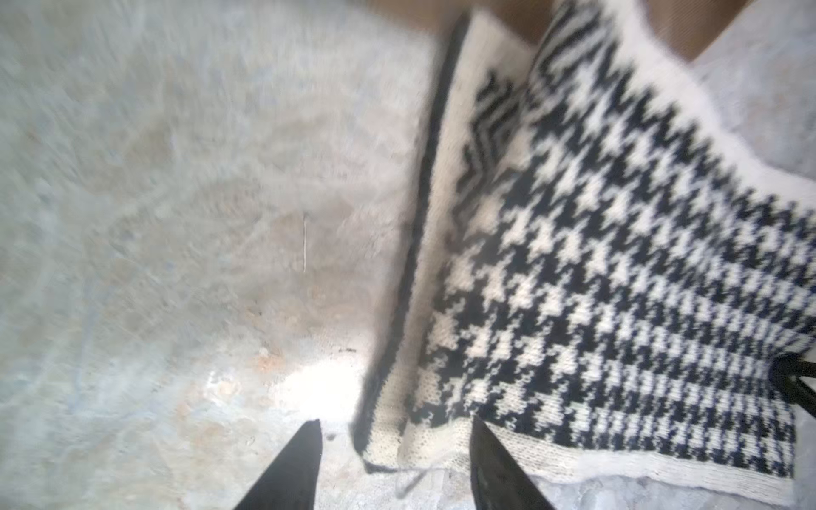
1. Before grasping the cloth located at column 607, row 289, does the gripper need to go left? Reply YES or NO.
NO
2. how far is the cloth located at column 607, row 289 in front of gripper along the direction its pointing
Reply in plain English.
The gripper's remaining advance to be level with the cloth located at column 607, row 289 is 78 millimetres.
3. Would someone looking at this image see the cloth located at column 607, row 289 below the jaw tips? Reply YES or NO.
NO.
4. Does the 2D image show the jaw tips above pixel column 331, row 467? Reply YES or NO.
YES.
